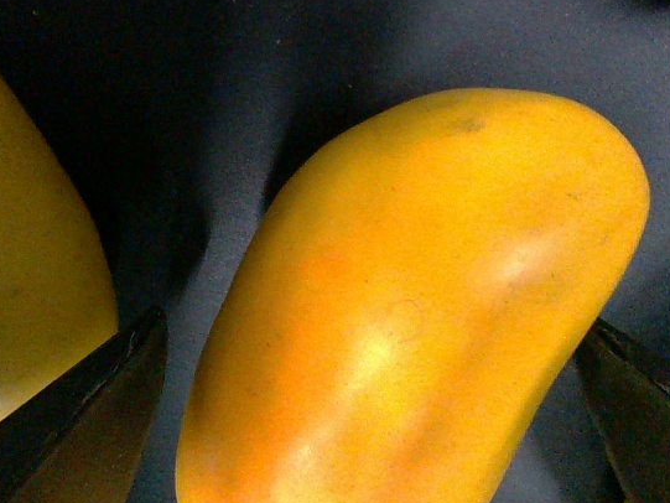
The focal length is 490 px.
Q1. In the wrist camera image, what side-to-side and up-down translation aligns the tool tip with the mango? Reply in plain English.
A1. The end effector points straight at the mango after shifting 0.2 inches right and 1.0 inches up.

